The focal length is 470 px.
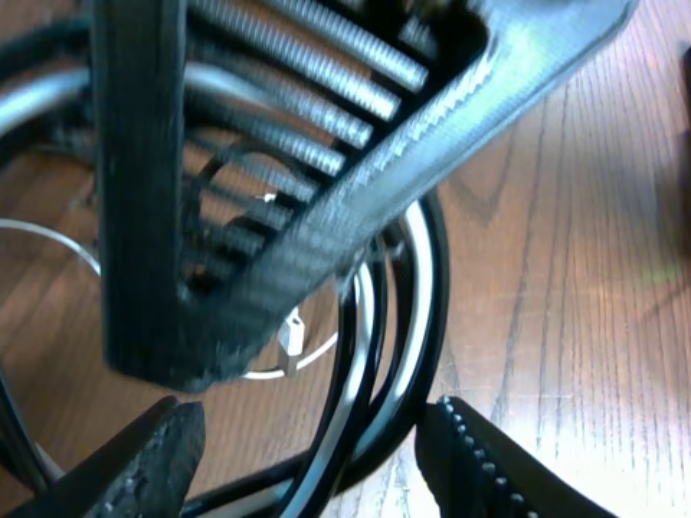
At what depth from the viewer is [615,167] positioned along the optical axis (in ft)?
1.173

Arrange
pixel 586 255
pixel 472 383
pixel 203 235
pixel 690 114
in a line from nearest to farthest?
1. pixel 203 235
2. pixel 472 383
3. pixel 586 255
4. pixel 690 114

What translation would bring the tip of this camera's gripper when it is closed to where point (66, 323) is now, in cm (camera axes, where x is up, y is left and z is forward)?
(0.2, 13.2, 13.0)

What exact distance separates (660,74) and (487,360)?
31.2 centimetres

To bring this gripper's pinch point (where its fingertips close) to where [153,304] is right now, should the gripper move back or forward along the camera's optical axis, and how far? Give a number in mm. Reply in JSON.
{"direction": "back", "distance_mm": 37}

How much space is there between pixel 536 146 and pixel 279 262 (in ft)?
1.091

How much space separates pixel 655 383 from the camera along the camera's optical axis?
298 mm

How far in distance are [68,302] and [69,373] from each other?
0.036m

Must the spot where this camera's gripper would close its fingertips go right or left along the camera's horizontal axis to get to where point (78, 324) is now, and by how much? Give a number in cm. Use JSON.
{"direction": "left", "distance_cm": 12.7}

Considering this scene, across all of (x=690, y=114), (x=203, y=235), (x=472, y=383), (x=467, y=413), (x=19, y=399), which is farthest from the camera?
(x=690, y=114)

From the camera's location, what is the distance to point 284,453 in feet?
0.752

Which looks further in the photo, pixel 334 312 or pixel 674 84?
pixel 674 84

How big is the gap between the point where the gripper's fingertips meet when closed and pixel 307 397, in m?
0.153

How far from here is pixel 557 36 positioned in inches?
2.12

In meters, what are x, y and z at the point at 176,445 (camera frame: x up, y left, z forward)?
(-0.036, 0.033, 0.088)

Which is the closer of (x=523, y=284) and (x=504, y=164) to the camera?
(x=523, y=284)

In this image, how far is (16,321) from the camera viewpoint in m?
0.219

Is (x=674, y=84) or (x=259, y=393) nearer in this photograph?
(x=259, y=393)

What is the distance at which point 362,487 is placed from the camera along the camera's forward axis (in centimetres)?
23.4

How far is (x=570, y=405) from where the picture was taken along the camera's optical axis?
27.9 centimetres

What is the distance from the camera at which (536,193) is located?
33.0 cm

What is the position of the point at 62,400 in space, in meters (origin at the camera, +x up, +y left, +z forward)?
(-0.068, 0.135, 0.212)

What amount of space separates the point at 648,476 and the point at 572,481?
0.049 meters

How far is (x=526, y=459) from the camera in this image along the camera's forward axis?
0.230 feet

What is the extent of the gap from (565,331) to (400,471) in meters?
0.135

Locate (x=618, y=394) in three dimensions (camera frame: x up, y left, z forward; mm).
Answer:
(-81, -162, 289)

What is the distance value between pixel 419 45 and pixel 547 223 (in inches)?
11.61
